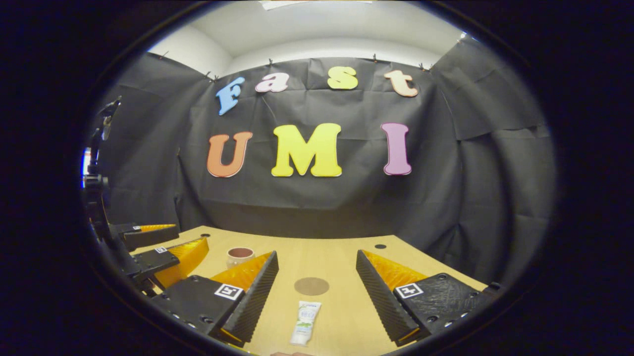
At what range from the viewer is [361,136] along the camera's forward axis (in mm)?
758

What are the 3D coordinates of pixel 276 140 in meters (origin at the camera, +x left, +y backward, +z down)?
(0.229, -0.799, -0.252)

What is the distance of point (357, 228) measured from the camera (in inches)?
29.64

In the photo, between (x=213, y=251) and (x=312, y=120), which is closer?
(x=213, y=251)

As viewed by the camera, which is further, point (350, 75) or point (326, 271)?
point (350, 75)

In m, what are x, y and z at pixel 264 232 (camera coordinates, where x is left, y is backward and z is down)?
(0.290, -0.759, 0.298)

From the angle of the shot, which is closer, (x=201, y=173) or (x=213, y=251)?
(x=213, y=251)

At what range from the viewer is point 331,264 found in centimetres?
48.4

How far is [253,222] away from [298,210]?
0.263 m

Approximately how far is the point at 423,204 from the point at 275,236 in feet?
2.615

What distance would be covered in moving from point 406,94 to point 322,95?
534mm

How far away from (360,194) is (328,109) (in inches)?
21.57

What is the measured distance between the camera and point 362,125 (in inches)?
30.18

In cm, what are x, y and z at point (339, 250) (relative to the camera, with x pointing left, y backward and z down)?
(-8.2, -59.8, 32.1)

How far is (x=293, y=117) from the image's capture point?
79.8cm

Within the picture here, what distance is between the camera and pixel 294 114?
2.614ft

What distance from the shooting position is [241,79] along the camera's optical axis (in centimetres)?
84.8

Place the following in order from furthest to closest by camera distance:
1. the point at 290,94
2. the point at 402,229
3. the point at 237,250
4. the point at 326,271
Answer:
1. the point at 290,94
2. the point at 402,229
3. the point at 326,271
4. the point at 237,250

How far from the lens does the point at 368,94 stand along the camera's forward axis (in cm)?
78.2

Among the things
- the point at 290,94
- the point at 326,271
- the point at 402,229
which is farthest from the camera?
the point at 290,94

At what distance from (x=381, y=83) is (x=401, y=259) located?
1097 millimetres

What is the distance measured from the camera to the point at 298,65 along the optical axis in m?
0.820

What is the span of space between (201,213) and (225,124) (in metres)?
0.669
